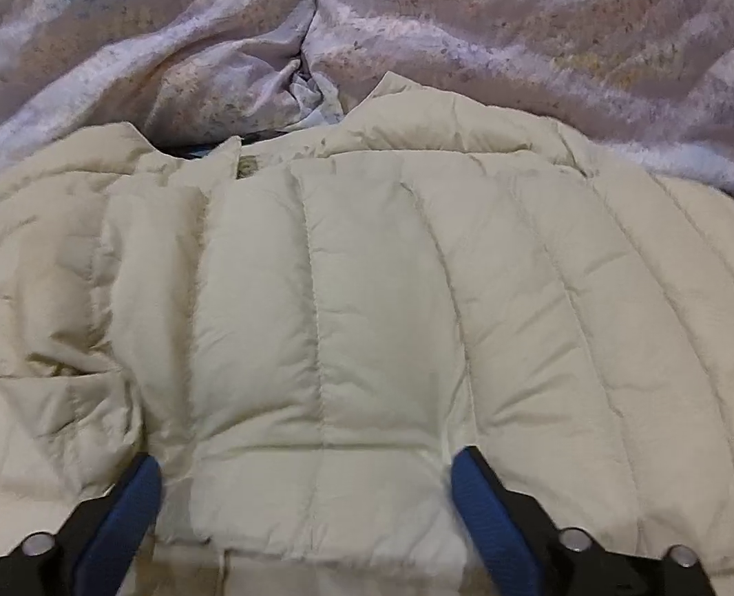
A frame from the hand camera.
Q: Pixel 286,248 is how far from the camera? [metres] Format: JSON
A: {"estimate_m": 0.161}
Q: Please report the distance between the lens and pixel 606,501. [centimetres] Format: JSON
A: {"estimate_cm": 10.0}
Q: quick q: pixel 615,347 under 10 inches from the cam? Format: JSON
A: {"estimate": true}
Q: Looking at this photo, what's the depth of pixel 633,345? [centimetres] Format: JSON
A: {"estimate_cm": 12.2}
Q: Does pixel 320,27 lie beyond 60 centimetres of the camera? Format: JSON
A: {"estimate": false}
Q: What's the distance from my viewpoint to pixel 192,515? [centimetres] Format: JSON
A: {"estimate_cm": 9.8}
